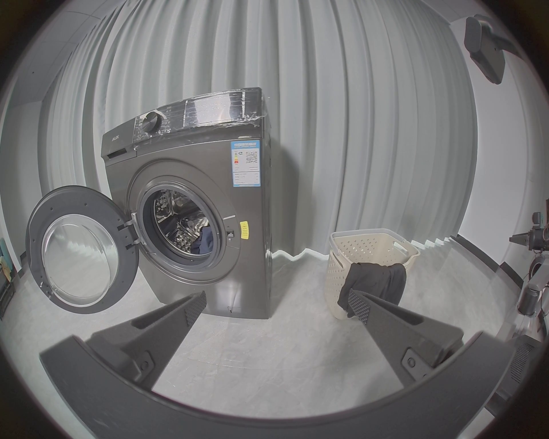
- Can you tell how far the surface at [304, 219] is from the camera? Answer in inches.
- 38.4 in
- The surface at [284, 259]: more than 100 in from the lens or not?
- No
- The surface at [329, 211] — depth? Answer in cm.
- 92.6 cm
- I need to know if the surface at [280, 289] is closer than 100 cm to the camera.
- Yes
